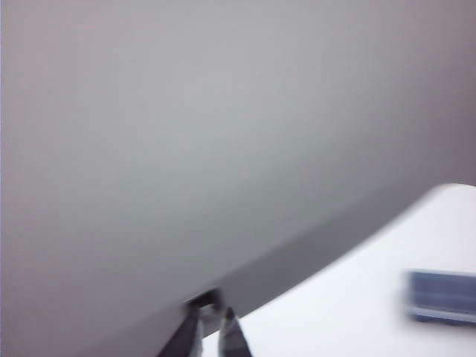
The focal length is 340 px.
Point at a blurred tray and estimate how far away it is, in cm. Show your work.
Location: (442, 297)
Opposite edges: (440, 321), (443, 272)
Size in the image = √((443 − 440)² + (321 − 272)²) = 49 px
Actual size ≈ 6.3 cm
Depth = focal length × actual size ÷ size in the image = 340 × 6.3 ÷ 49 = 43.7 cm
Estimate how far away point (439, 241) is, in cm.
53.7
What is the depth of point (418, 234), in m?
0.557
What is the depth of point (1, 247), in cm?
63.3
